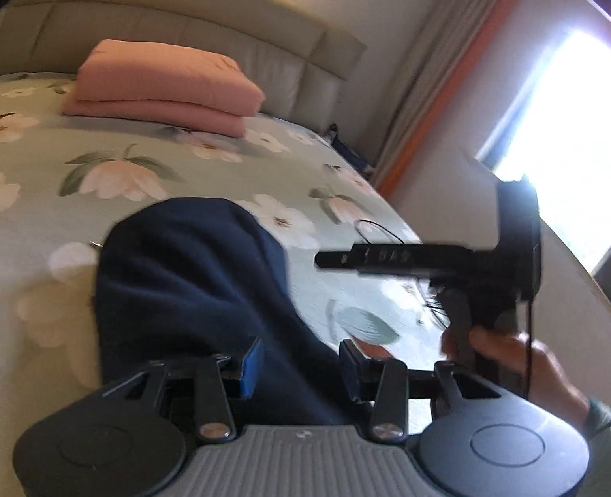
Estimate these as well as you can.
Q: Between pixel x=94, y=235 and pixel x=187, y=164, what's the distance, in meters? Number only.
A: 0.3
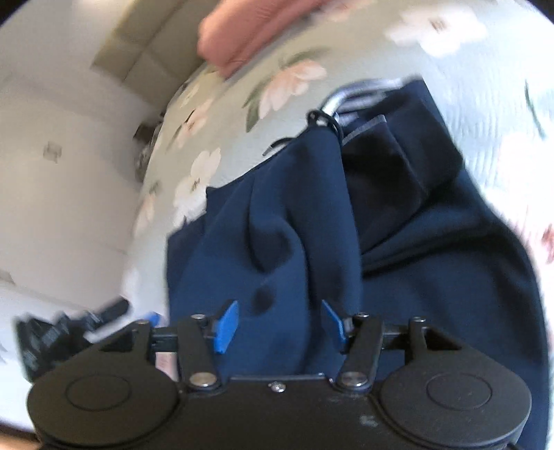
Q: Between pixel x=189, y=76 and pixel x=298, y=382, what's the distance, in meters? Number only.
A: 1.5
